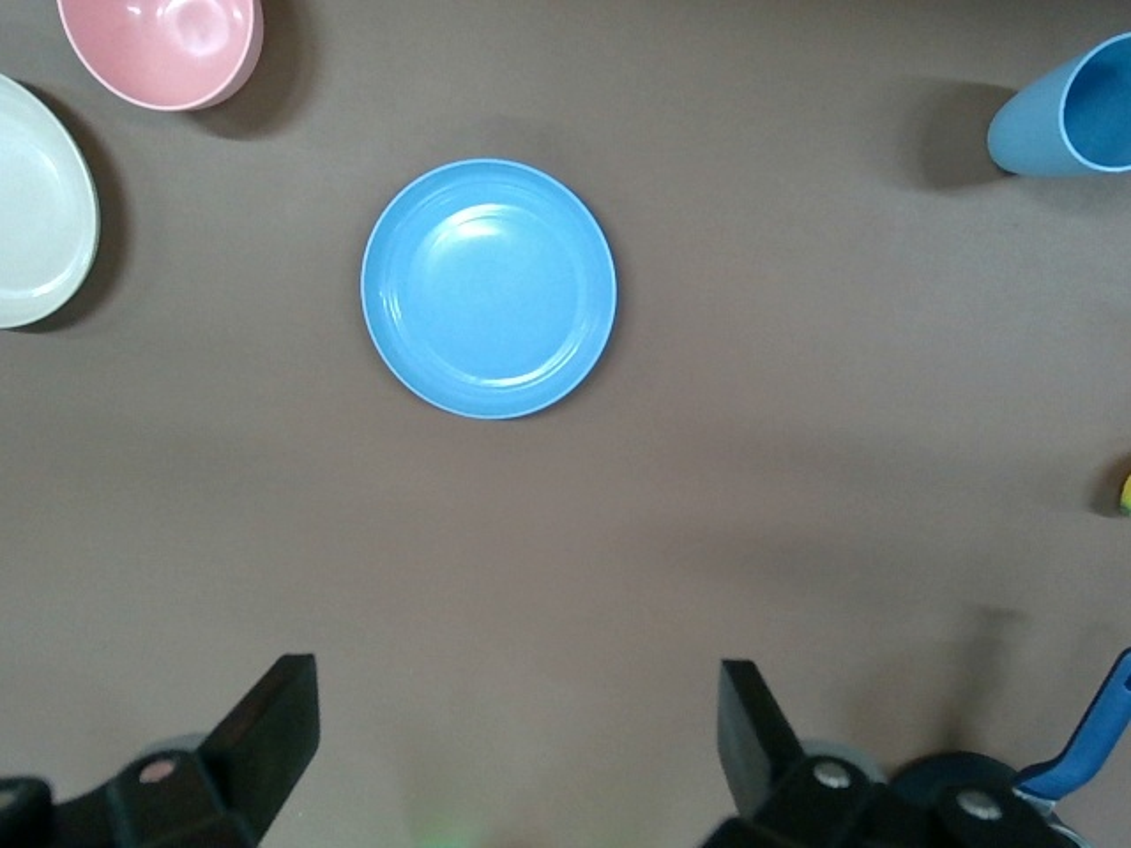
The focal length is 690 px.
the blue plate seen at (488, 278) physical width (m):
0.199
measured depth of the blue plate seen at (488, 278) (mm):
544
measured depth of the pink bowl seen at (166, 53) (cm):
50.8
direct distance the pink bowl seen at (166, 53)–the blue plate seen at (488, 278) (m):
0.290
